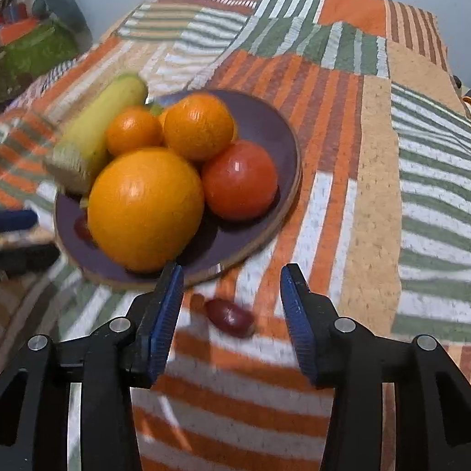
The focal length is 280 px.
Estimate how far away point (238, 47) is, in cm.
33.3
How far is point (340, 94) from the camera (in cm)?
26.6
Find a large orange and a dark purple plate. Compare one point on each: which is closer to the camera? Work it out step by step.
Large orange: at (145, 202), depth ≈ 12.6 cm
Dark purple plate: at (221, 243), depth ≈ 16.4 cm
Comparison: 12.6 < 16.4
Closer to the camera: large orange
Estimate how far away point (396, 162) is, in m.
0.20
